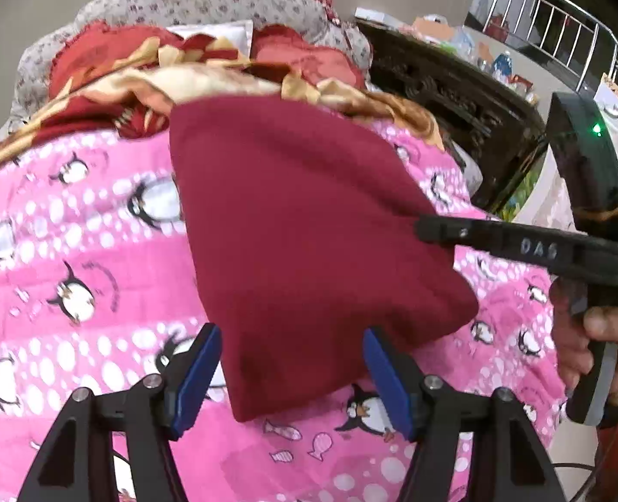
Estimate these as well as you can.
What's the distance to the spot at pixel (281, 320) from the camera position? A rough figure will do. About 143 mm.
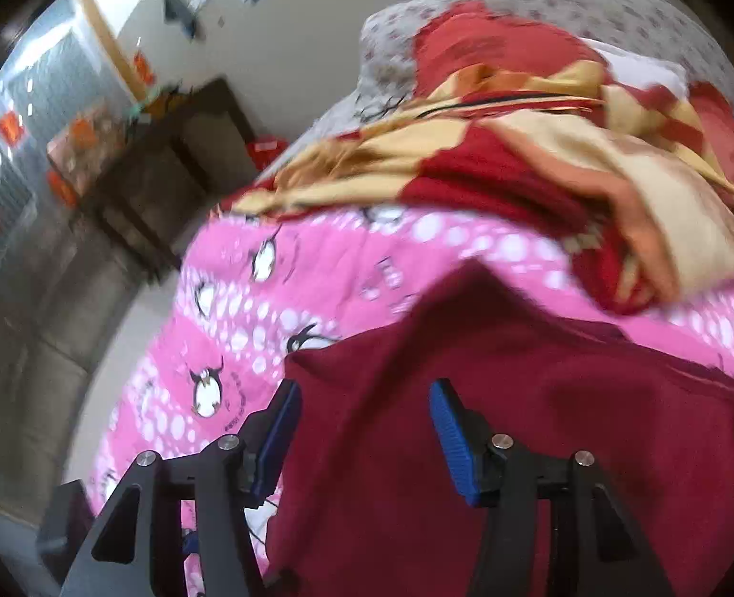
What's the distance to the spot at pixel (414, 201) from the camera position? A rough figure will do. About 208 mm.
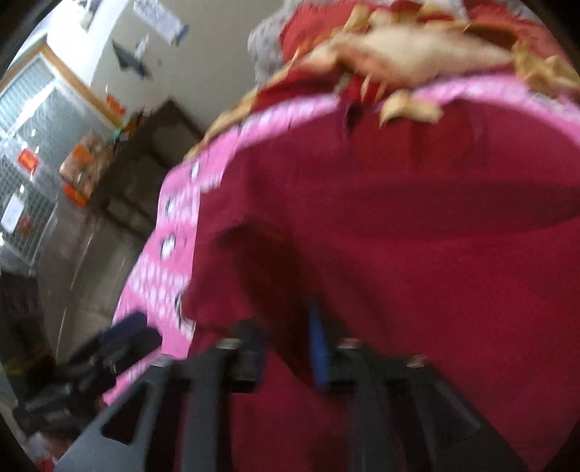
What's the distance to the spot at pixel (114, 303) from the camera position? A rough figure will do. About 1681 mm.
